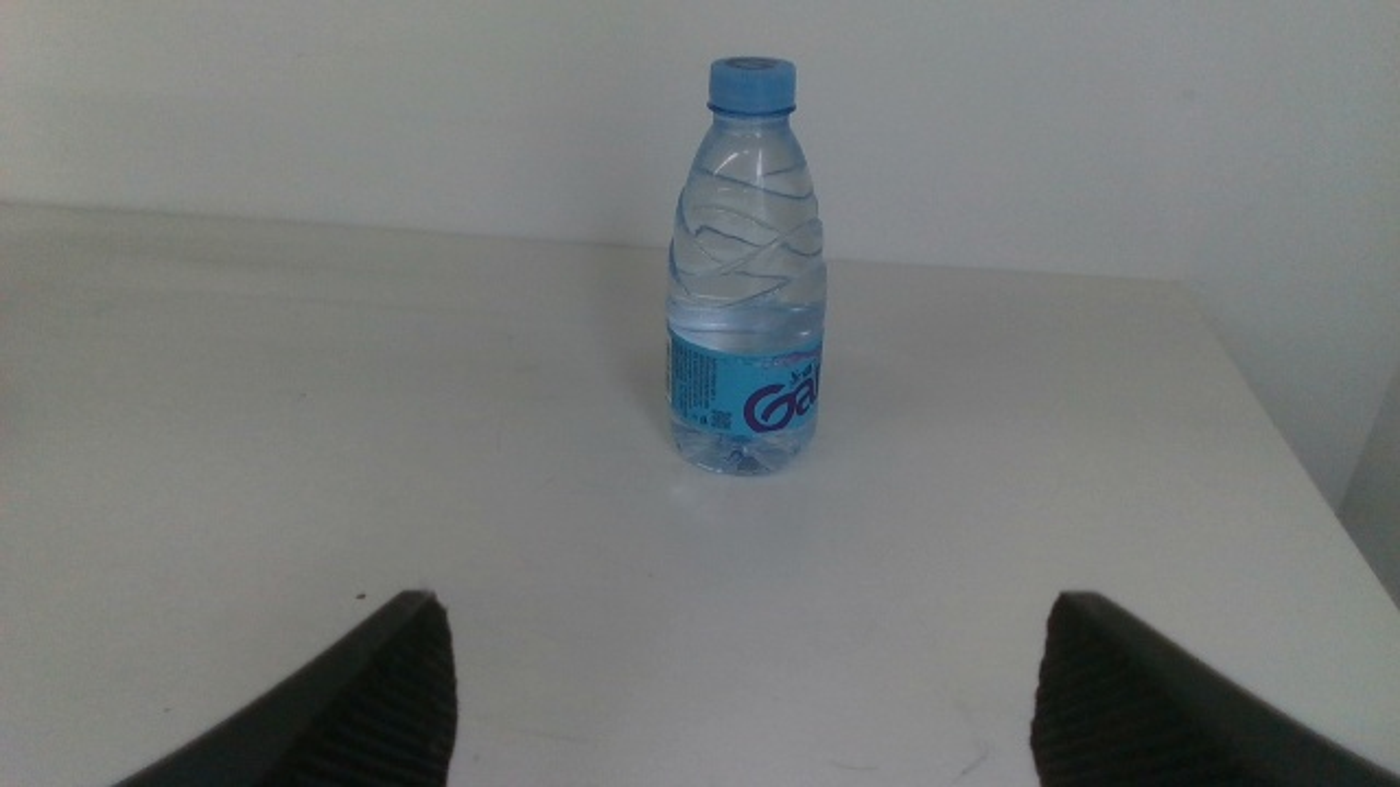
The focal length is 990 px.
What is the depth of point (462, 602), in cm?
35.5
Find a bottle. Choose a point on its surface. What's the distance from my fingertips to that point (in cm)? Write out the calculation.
Where the fingertips would meet: at (755, 655), depth ≈ 11.9 cm
Bottle: at (747, 302), depth ≈ 38.2 cm
Ahead = object depth - fingertip depth = 38.2 - 11.9 = 26.3 cm
Right of the fingertips ≈ 1.1 cm
Down from the fingertips ≈ -6.6 cm
Total distance = √(ahead² + right² + down²) = √(26.3² + 1.1² + (-6.6)²) = 27.1 cm
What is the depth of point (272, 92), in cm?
62.9
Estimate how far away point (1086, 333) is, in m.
0.551
